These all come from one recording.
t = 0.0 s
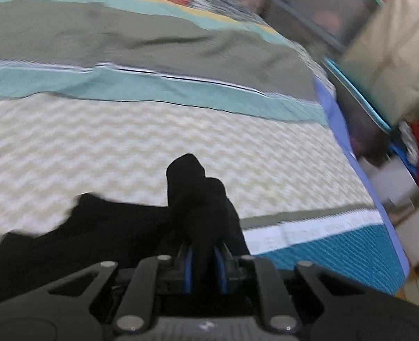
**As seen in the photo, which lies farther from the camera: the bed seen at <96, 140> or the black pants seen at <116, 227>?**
the bed

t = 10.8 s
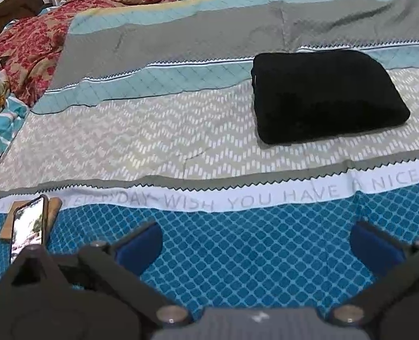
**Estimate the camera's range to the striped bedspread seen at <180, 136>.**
50.0 cm

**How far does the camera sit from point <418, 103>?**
41.1 cm

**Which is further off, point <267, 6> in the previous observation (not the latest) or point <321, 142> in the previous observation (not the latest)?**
point <267, 6> in the previous observation (not the latest)

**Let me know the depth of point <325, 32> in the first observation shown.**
90.0 cm

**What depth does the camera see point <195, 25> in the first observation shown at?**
61.9 cm

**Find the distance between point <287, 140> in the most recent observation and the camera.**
42.2 cm

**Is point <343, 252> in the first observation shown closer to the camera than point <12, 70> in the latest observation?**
yes

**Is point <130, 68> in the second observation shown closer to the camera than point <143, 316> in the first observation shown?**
no

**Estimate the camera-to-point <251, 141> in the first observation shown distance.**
52.9 cm

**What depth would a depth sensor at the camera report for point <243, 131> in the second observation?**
47.9 cm

